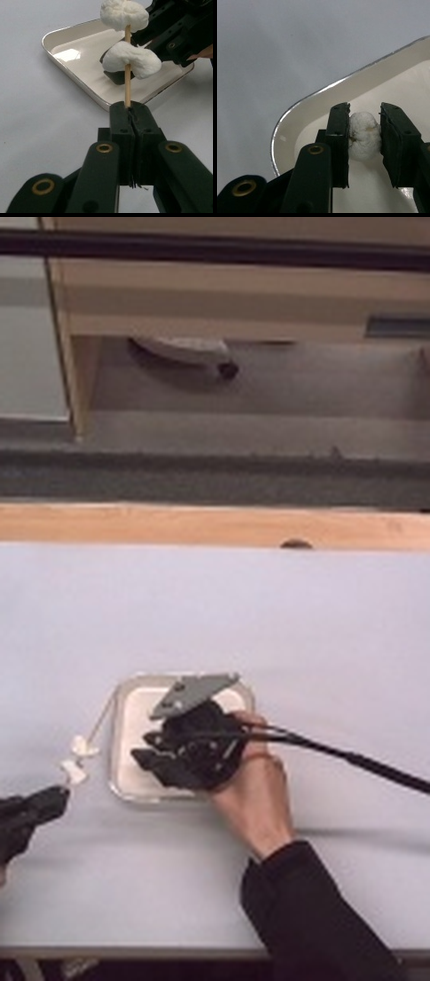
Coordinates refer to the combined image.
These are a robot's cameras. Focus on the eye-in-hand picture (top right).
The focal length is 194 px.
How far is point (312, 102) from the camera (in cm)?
11.9
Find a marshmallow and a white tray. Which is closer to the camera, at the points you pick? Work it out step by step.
Marshmallow: pixel (364, 136), depth ≈ 8.5 cm
White tray: pixel (293, 116), depth ≈ 11.6 cm
Depths: 8.5 < 11.6
Closer to the camera: marshmallow
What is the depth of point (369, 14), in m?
0.181
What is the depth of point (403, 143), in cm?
7.0
